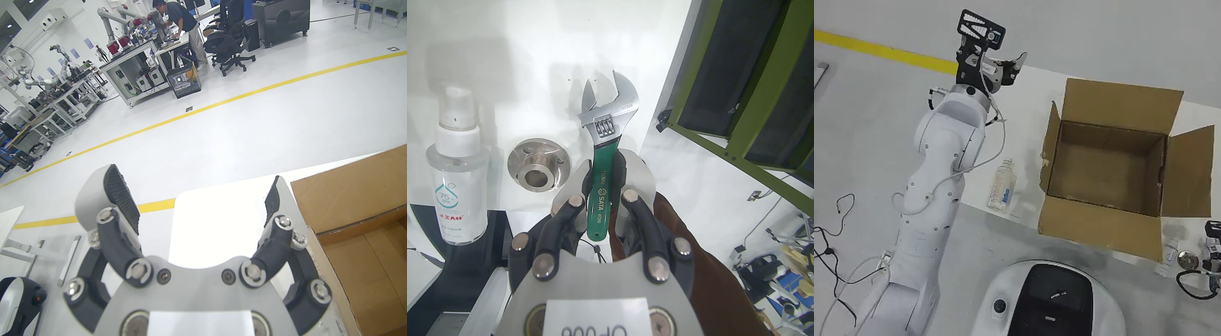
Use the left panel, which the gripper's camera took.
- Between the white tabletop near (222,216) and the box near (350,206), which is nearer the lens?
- the box
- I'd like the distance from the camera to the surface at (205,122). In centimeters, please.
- around 201.9 centimeters
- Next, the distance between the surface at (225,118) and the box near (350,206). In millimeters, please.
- around 1810 millimeters
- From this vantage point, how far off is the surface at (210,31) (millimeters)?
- around 2507 millimeters
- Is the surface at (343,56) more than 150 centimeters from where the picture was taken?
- yep
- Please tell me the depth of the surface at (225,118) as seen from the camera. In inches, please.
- around 76.5 inches
